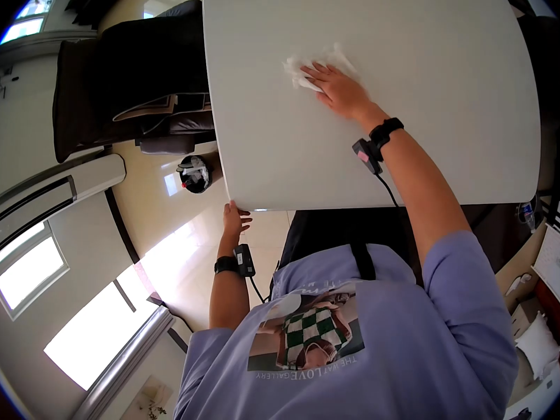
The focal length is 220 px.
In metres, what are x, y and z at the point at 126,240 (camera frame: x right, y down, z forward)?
(-1.860, 0.369, 2.091)

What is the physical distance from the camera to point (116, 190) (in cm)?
185.6

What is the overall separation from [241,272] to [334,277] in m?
0.19

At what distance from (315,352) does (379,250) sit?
0.27m

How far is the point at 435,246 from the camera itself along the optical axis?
19.7 cm

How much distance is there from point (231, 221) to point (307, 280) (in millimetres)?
249

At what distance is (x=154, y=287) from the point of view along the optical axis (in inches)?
96.27

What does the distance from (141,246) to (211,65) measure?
94.55 inches

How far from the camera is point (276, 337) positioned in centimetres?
21.8

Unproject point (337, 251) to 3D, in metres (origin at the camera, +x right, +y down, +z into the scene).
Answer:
(0.117, 0.084, 0.422)

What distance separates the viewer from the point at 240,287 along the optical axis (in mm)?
430

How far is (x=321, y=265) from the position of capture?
0.40 meters

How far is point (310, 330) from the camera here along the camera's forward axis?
8.32 inches

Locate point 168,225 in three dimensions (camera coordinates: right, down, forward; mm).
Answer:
(-1315, 182, 2299)

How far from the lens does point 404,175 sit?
274mm

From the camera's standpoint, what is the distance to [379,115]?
32.4cm
